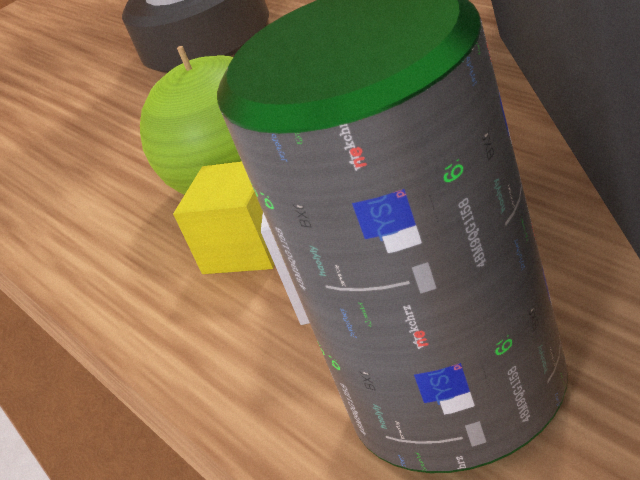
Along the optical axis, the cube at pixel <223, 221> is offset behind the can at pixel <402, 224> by 15.1 centimetres.
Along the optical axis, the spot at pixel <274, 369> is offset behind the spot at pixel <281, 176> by 11.3 centimetres.
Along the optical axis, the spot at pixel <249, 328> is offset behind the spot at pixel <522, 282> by 10.9 centimetres.
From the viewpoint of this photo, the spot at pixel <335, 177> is 23.8 centimetres away.
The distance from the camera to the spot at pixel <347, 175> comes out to 23.7 centimetres.
